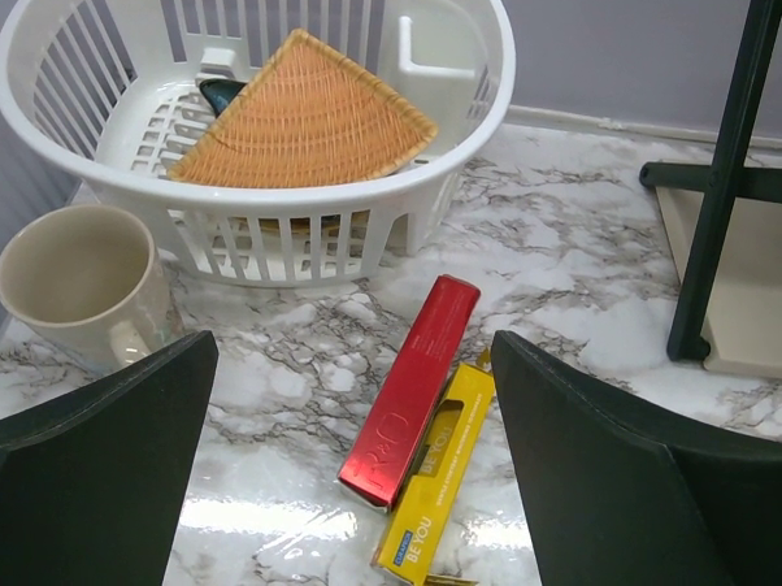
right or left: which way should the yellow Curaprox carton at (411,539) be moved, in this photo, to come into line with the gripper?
left

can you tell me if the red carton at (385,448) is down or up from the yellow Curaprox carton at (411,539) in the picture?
up

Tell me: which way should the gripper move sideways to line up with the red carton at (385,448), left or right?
right

